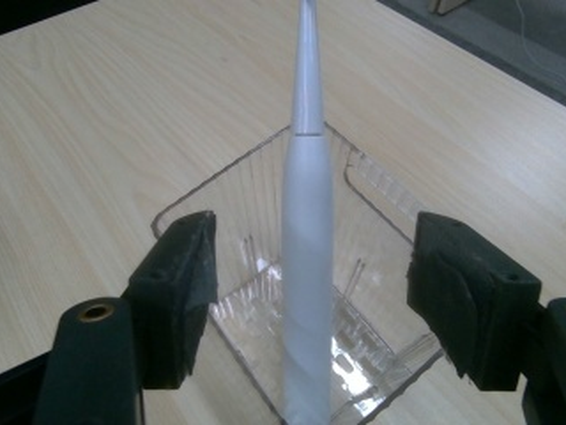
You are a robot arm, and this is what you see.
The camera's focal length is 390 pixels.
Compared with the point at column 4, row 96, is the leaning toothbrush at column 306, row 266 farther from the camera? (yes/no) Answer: no
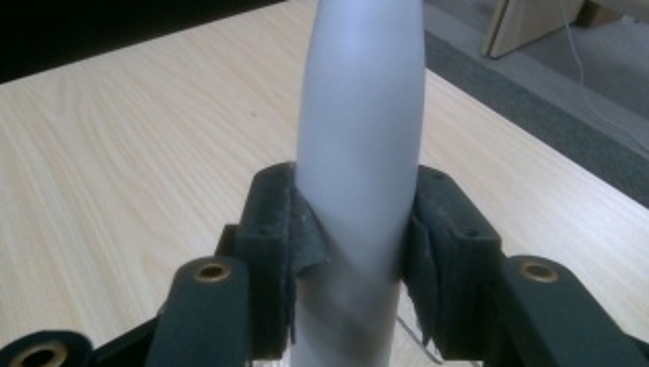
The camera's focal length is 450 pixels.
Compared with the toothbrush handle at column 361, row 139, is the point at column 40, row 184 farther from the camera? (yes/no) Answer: yes
